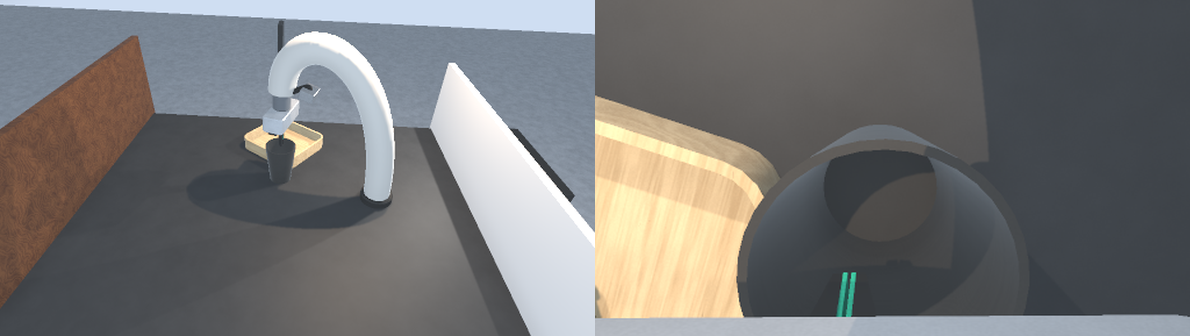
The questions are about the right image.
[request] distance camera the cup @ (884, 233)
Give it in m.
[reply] 0.283 m
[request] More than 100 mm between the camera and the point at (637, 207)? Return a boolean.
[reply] true
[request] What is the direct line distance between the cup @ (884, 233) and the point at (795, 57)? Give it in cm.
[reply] 9.4 cm
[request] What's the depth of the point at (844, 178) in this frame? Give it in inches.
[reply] 10.9 in
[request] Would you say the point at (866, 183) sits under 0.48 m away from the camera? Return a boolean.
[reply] true
